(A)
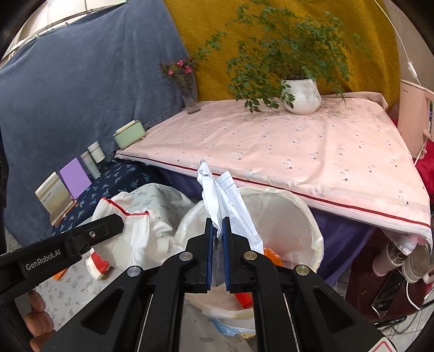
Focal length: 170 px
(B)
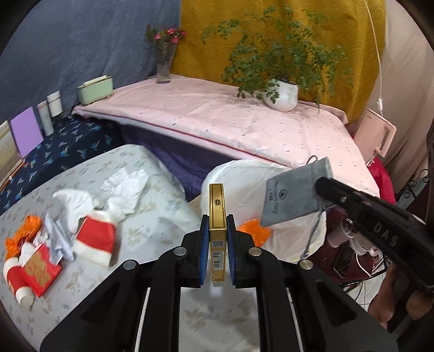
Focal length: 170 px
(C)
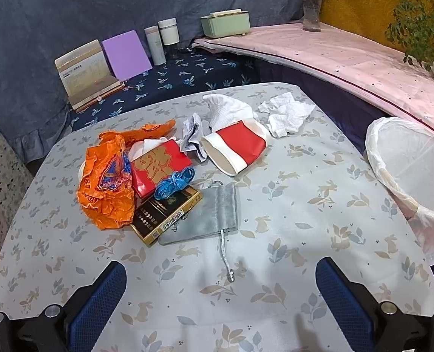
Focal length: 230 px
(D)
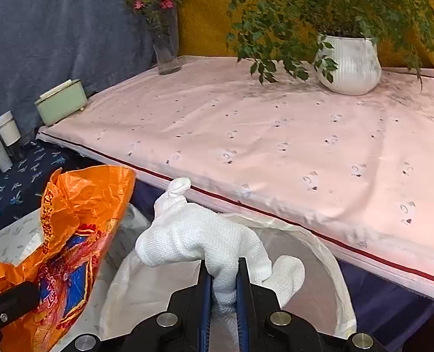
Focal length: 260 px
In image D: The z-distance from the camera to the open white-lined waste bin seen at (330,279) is 22.3 centimetres.
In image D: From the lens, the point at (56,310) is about 11.7 centimetres away.
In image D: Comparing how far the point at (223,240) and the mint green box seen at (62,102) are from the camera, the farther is the mint green box seen at (62,102).
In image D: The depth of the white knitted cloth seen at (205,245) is 11.0 centimetres.
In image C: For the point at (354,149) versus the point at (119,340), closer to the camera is the point at (119,340).
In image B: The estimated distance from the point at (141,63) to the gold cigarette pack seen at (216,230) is 122.5 centimetres.
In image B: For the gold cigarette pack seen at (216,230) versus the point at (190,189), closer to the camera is the gold cigarette pack seen at (216,230).
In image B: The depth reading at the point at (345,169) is 37.6 centimetres.
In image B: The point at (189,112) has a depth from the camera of 53.0 centimetres.
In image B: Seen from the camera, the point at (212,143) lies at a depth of 41.5 centimetres.
